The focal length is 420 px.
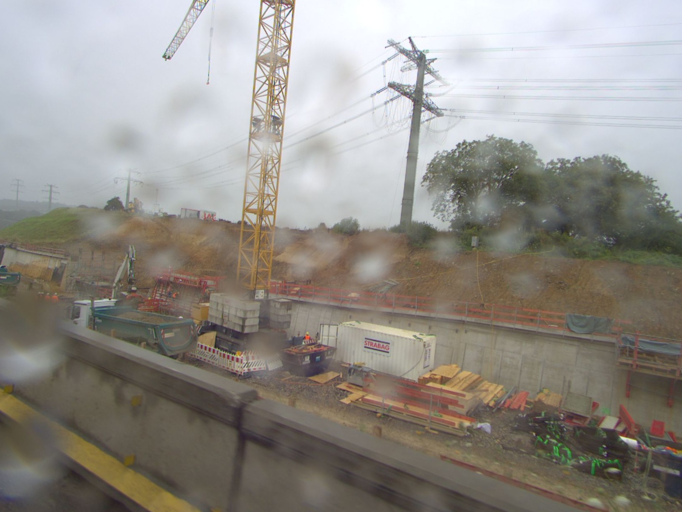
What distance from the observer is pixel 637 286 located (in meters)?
33.3

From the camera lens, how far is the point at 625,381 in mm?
26226

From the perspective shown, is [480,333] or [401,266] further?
[401,266]

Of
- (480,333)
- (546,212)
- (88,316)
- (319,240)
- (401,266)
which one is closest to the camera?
(88,316)

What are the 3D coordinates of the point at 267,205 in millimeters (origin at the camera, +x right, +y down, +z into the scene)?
(-5271, -3470, 29773)

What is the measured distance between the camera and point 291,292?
43.7 m

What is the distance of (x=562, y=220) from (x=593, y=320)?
3902cm

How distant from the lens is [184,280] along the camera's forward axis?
167ft

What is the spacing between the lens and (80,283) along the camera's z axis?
64837 mm

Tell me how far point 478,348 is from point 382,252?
35520 millimetres

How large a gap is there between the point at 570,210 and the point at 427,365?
1651 inches

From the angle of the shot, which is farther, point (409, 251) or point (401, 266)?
point (409, 251)

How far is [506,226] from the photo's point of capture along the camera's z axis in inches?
2159

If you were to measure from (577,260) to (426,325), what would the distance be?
15295 mm

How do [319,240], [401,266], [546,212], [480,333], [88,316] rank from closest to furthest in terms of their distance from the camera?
1. [88,316]
2. [480,333]
3. [401,266]
4. [546,212]
5. [319,240]

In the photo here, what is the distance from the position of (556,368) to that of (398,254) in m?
33.9

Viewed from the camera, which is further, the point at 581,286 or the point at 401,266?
the point at 401,266

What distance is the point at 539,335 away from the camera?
95.6 ft

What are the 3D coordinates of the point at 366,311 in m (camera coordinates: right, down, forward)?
(2.21, 4.65, 36.39)

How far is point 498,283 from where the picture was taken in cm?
3764

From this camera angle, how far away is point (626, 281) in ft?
112

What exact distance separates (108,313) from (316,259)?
46772mm

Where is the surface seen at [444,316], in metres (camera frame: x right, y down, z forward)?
(7.89, 4.44, 32.27)
